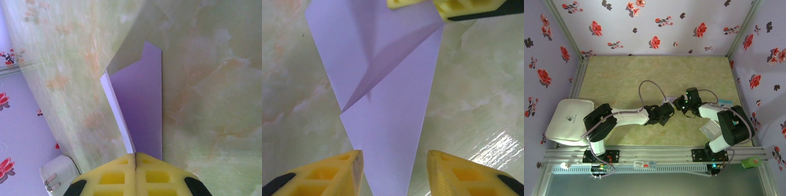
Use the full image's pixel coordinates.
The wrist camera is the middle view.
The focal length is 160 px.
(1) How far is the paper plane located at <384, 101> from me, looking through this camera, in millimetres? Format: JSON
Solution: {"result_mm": 129}
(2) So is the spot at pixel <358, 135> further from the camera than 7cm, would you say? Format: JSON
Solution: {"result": true}
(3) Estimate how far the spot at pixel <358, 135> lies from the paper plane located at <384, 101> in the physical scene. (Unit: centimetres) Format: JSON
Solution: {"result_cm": 3.5}
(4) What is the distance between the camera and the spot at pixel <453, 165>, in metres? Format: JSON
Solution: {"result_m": 0.070}
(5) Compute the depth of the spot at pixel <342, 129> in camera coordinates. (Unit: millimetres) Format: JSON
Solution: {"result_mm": 133}
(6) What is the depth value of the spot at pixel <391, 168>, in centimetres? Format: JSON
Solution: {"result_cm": 12.4}
